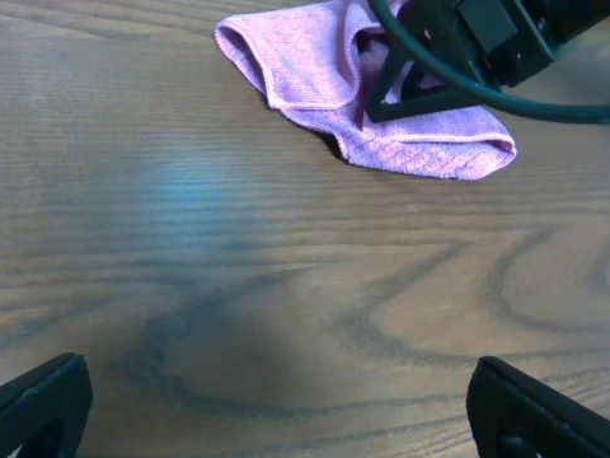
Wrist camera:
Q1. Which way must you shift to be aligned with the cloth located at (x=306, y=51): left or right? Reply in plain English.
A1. The cloth? right.

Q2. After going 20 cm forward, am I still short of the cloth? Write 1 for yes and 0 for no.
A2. 1

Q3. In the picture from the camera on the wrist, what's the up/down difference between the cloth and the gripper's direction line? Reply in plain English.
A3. I'd say 5.7 cm up.

